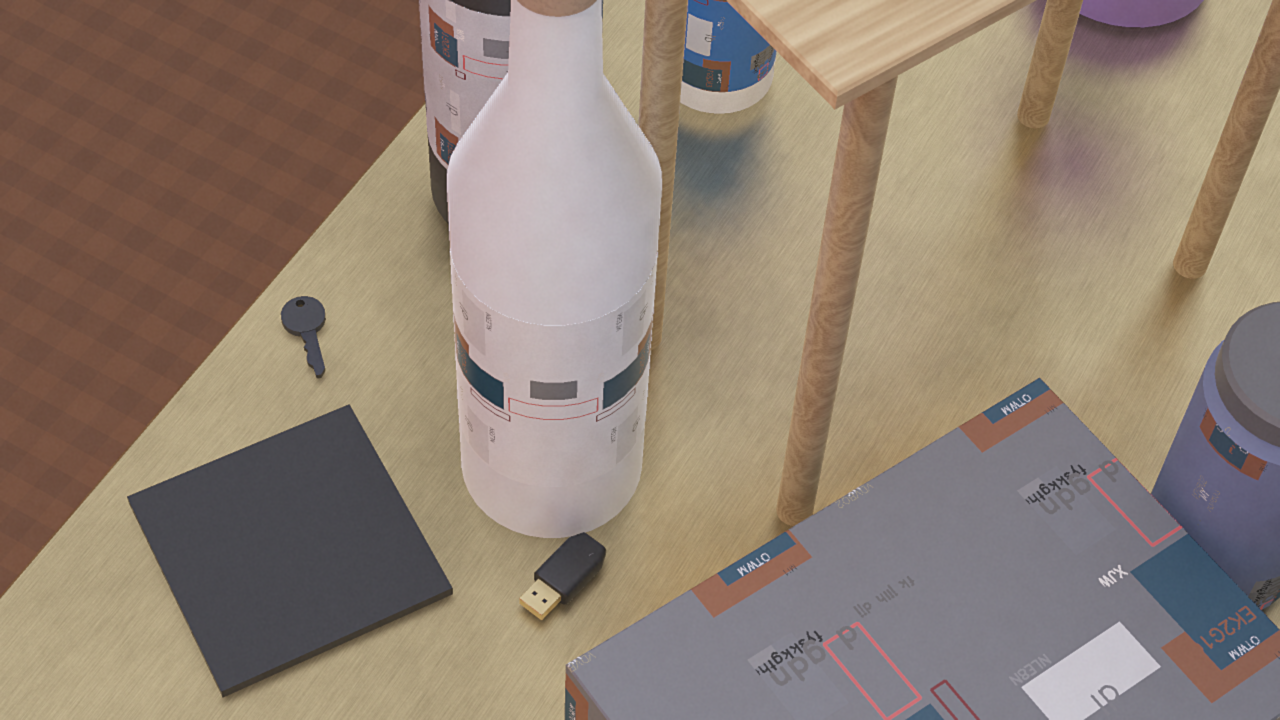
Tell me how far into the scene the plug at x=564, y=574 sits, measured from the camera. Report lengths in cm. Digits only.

91

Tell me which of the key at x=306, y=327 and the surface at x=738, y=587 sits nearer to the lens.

surface at x=738, y=587

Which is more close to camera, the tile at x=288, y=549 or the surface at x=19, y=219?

tile at x=288, y=549

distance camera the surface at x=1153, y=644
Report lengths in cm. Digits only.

84

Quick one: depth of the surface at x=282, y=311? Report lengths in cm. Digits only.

98

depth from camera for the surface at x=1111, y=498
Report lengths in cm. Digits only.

87

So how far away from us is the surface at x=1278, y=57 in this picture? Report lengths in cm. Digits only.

90

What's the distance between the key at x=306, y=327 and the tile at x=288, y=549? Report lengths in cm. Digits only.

11

